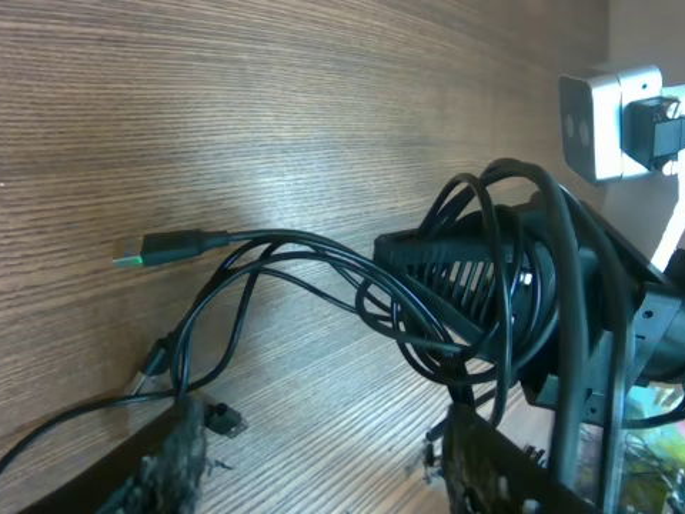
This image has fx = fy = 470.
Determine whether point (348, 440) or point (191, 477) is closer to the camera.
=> It's point (191, 477).
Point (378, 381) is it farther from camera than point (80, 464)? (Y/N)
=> Y
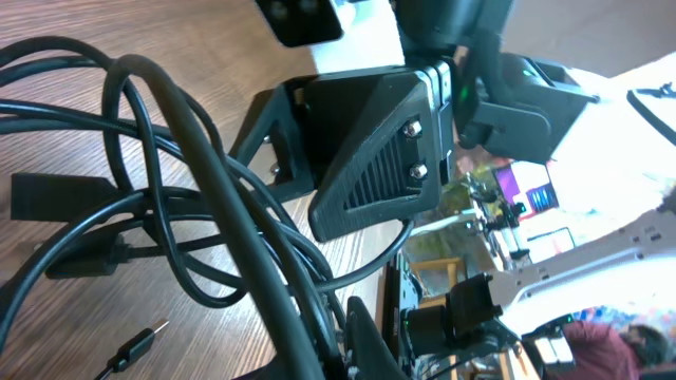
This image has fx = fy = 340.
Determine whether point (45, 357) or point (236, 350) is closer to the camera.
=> It's point (45, 357).
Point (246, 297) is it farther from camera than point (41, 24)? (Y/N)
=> Y
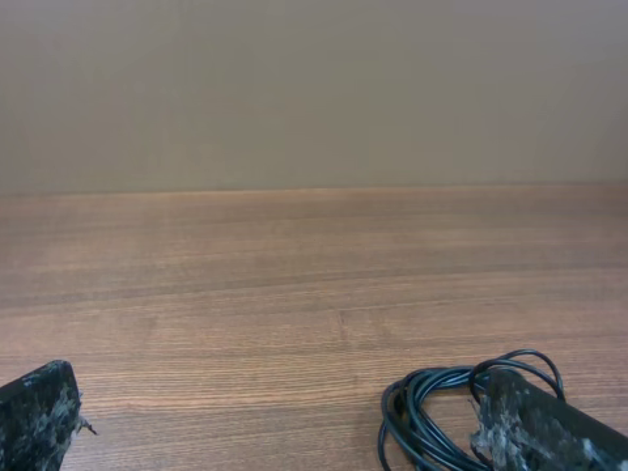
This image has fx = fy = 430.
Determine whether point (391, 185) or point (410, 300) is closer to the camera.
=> It's point (410, 300).
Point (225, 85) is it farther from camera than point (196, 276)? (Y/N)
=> Y
